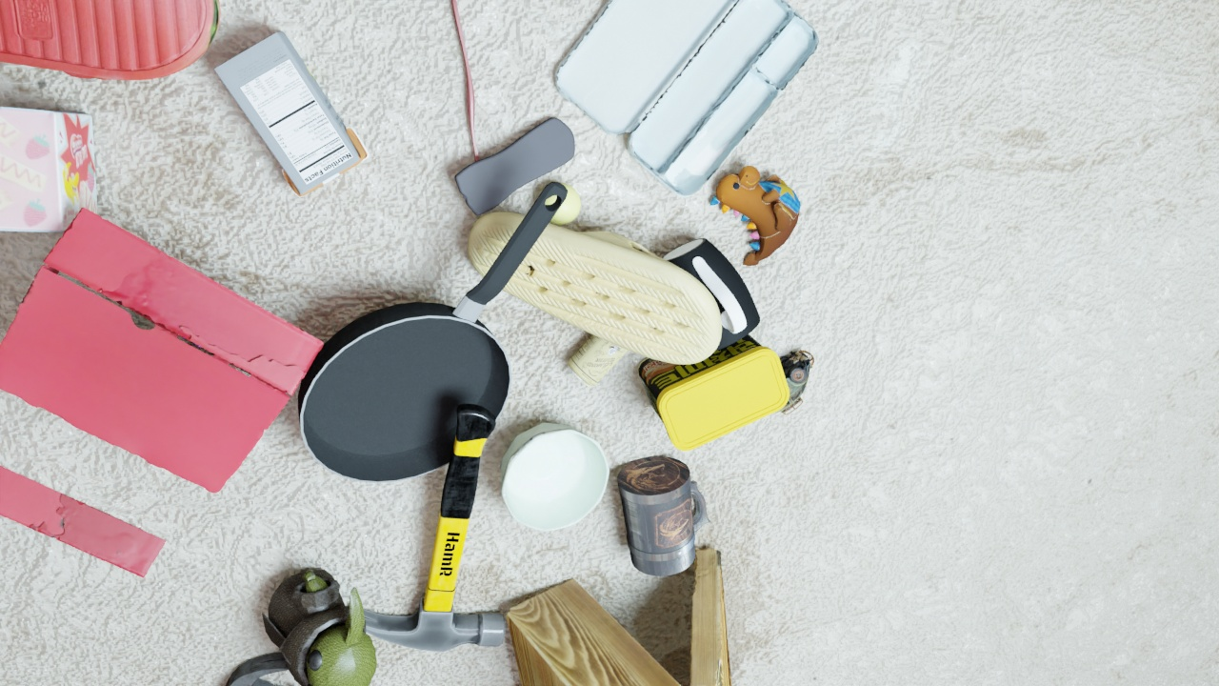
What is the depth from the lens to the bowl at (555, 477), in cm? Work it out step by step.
Edge pixels: (501, 477), (609, 476)
Actual size across the line of sight ≈ 11.4 cm
Size in pixels = √((609 - 501)² + (477 - 476)²) = 108 px
Focal length ≈ 870 px
Distance = focal length · actual size / size in pixels = 870 · 11.4 / 108 = 91.8 cm
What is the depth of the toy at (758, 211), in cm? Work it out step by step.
Edge pixels: (723, 176), (767, 257)
Actual size across the line of sight ≈ 9.6 cm
Size in pixels = √((767 - 723)² + (257 - 176)²) = 92 px
Distance = focal length · actual size / size in pixels = 870 · 9.6 / 92 = 90.8 cm
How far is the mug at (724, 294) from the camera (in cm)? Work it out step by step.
Edge pixels: (687, 242), (744, 336)
Actual size across the line of sight ≈ 11.0 cm
Size in pixels = √((744 - 687)² + (336 - 242)²) = 110 px
Distance = focal length · actual size / size in pixels = 870 · 11.0 / 110 = 87.0 cm
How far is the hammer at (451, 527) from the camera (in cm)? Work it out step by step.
Edge pixels: (467, 404), (479, 645)
Actual size across the line of sight ≈ 25.4 cm
Size in pixels = √((479 - 467)² + (645 - 404)²) = 241 px
Distance = focal length · actual size / size in pixels = 870 · 25.4 / 241 = 91.7 cm
